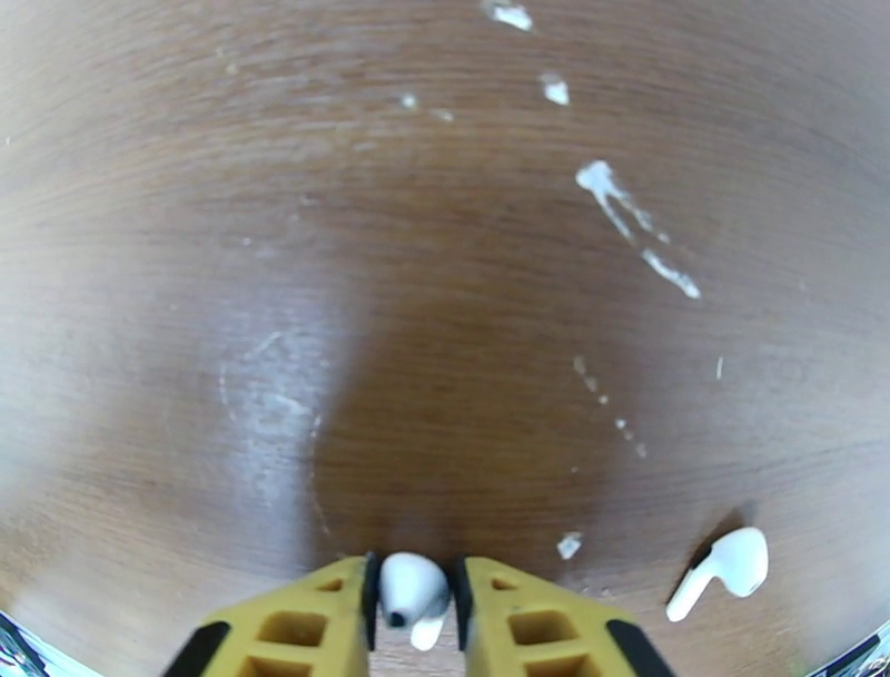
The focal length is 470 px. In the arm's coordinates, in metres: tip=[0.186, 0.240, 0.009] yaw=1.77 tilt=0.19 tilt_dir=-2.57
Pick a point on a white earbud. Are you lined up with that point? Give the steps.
White earbud: at (415, 594)
Going straight down, the gripper lands at: (436, 574)
Offset right in the picture ≈ -0.003 m
Offset up in the picture ≈ 0.004 m
Picture right, in the arm's axes = (cos(yaw), sin(yaw)) = (cos(1.77), sin(1.77)) = (-0.198, 0.980)
Picture up, in the arm's axes = (-sin(yaw), cos(yaw)) = (-0.980, -0.198)
Move = offset right × picture right + offset up × picture up = -0.003 × (-0.198, 0.980) + 0.004 × (-0.980, -0.198) = (-0.003, -0.004) m
Goal = tip + move = (0.186, 0.240) + (-0.003, -0.004) = (0.183, 0.236) m
Length of the move = √((-0.003)² + (-0.004)²) = 0.005 m
Lined up (within 0.02 m)? 0.005 < 0.02, so yes
